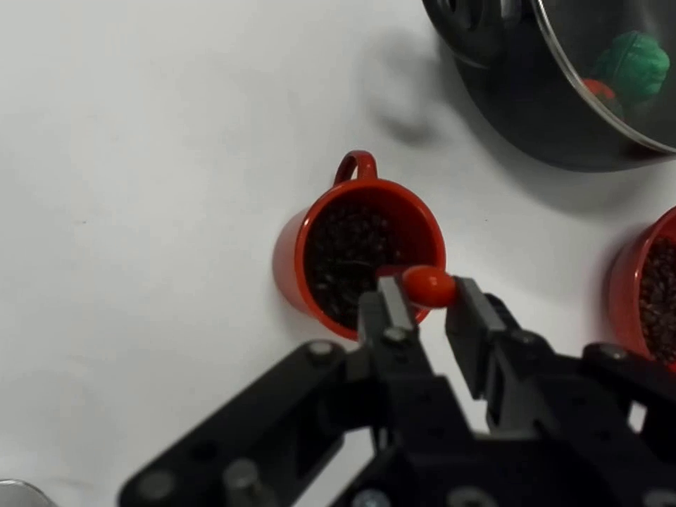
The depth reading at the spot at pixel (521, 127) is 37.8cm.
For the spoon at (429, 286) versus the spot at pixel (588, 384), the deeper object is the spoon at (429, 286).
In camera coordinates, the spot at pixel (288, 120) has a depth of 36.1cm.
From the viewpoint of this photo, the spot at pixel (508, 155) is 42.3cm away.
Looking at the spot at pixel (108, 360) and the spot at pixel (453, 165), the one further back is the spot at pixel (453, 165).
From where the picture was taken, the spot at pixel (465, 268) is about 40.6cm away.
